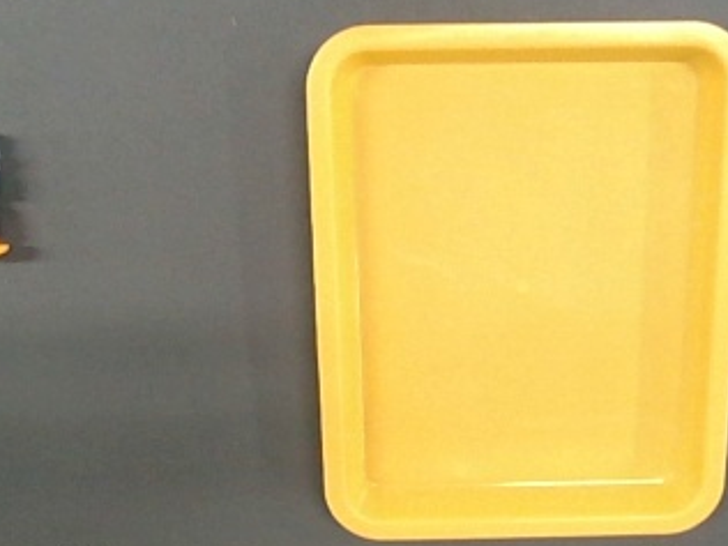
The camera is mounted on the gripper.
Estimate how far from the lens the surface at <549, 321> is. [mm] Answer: Somewhere near 585 millimeters.
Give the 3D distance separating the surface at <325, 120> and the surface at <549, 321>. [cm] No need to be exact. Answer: About 20 centimeters.
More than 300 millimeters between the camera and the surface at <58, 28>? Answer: Yep
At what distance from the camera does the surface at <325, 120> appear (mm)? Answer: It's roughly 534 millimeters from the lens.
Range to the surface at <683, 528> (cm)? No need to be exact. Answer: 59 centimeters, roughly.
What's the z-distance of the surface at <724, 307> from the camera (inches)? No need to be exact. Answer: Around 22 inches.
